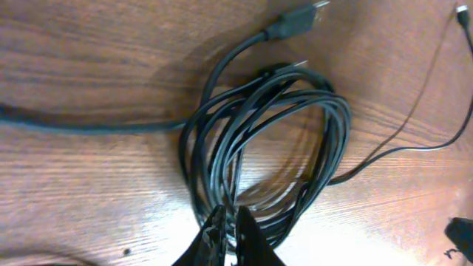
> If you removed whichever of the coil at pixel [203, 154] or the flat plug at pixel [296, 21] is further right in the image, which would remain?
The coil.
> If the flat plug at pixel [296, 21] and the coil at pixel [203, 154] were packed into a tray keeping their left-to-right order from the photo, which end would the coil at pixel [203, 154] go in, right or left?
Left.
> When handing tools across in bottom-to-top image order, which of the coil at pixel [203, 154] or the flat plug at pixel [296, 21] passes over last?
The flat plug.
